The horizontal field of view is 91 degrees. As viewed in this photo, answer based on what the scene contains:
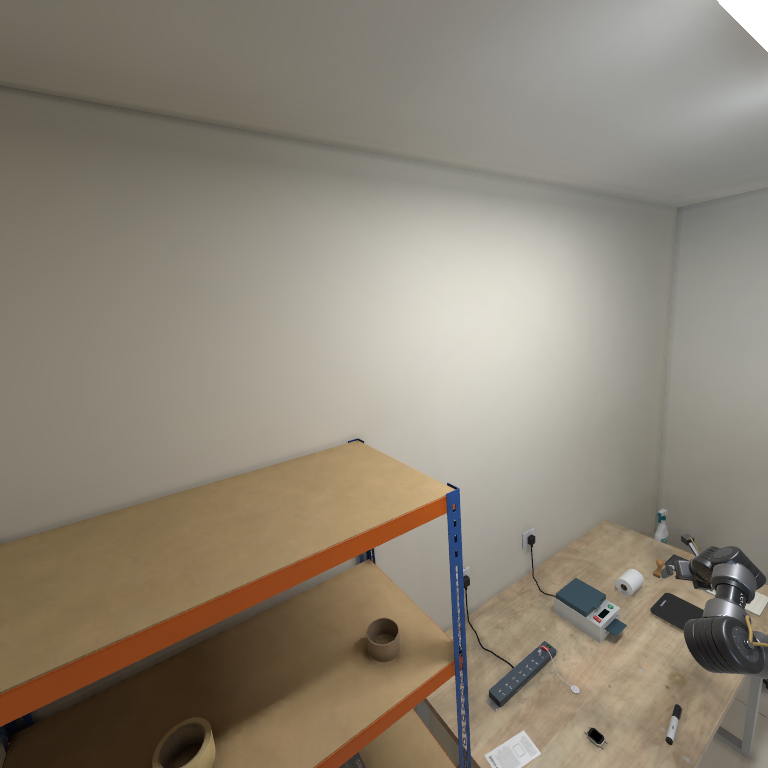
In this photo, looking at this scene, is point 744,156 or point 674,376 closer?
point 744,156

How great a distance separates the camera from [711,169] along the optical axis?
154.1cm

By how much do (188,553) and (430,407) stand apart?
0.89 metres

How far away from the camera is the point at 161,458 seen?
901 mm

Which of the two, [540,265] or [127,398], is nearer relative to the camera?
[127,398]

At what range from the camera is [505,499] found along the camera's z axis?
1.67 metres

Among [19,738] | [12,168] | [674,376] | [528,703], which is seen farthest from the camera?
[674,376]

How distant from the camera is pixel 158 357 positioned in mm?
872

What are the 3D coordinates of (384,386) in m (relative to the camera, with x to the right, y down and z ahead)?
(0.002, 0.008, 1.233)

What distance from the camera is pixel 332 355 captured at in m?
1.12

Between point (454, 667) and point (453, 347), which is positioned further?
point (453, 347)

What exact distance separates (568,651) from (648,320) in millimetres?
1830

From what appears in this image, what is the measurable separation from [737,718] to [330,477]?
2.64 meters

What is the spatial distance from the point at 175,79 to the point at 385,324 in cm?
74.5

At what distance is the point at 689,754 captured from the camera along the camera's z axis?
1.07 metres

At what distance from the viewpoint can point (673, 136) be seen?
1.17 m

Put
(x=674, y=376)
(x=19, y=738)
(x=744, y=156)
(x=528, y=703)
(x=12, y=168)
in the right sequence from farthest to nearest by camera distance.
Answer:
(x=674, y=376)
(x=744, y=156)
(x=528, y=703)
(x=19, y=738)
(x=12, y=168)

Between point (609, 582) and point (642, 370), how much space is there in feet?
4.09

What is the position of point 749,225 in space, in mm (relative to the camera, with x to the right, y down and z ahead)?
(1962, -851, 2005)

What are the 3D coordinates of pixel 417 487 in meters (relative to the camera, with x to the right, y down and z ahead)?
(0.075, 0.233, 0.841)

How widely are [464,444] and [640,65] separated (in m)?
1.16

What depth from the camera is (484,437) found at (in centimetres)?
153.9

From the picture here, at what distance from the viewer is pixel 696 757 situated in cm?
106.1
